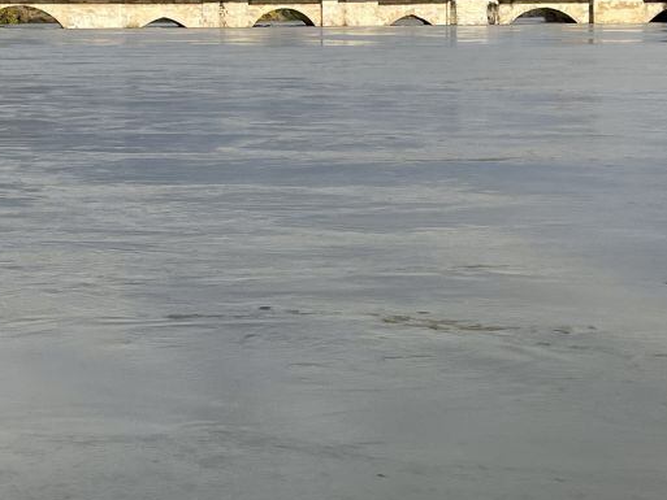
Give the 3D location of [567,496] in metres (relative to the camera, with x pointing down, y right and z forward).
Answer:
(1.02, 0.97, 6.03)

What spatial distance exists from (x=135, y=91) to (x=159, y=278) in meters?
28.0

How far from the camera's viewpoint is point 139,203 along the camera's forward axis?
15399 mm

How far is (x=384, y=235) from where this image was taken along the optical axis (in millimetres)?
13011

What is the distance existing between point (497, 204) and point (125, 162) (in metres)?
6.49

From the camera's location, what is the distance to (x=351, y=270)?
1124cm

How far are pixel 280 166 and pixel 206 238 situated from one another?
20.6ft

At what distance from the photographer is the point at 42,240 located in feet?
41.9

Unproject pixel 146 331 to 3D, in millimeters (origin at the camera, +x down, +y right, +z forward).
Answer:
(511, -1174, 9122)

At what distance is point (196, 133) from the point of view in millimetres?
24629

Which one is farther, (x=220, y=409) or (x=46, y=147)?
(x=46, y=147)

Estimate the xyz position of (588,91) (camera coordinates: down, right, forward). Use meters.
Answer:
(-4.06, 6.53, 36.57)

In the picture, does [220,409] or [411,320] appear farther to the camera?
[411,320]

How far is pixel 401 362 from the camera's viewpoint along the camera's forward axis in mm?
8269

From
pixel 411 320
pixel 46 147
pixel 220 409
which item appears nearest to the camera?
pixel 220 409

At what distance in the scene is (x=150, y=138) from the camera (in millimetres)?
23685

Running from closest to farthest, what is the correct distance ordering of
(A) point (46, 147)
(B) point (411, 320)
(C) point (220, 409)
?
(C) point (220, 409) < (B) point (411, 320) < (A) point (46, 147)

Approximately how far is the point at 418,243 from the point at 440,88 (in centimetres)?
2659

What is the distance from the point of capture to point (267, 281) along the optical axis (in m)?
10.8

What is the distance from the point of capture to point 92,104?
32.7 m

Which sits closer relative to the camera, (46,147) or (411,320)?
(411,320)

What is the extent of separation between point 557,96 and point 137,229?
2239cm

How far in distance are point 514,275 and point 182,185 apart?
6.98m
